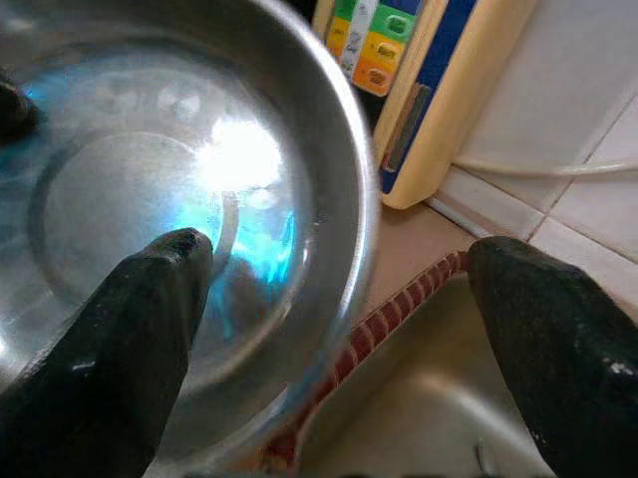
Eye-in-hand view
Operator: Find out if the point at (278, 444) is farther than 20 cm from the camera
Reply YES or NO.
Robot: NO.
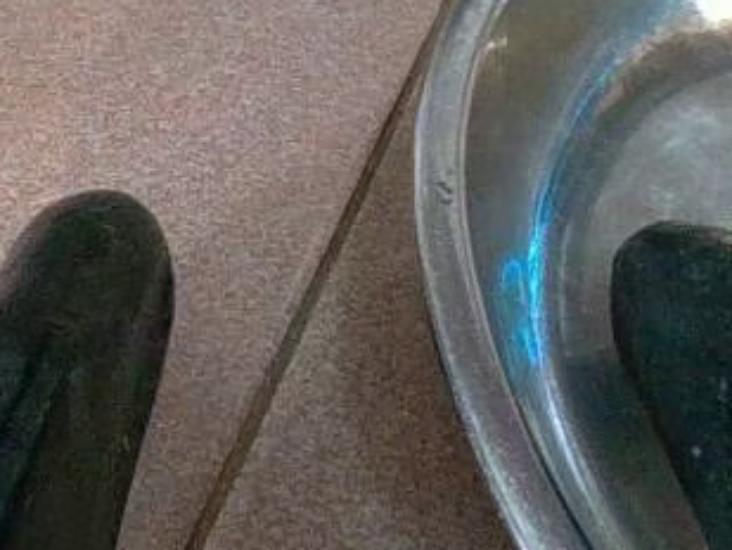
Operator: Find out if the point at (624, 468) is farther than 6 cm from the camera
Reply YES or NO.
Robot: YES.
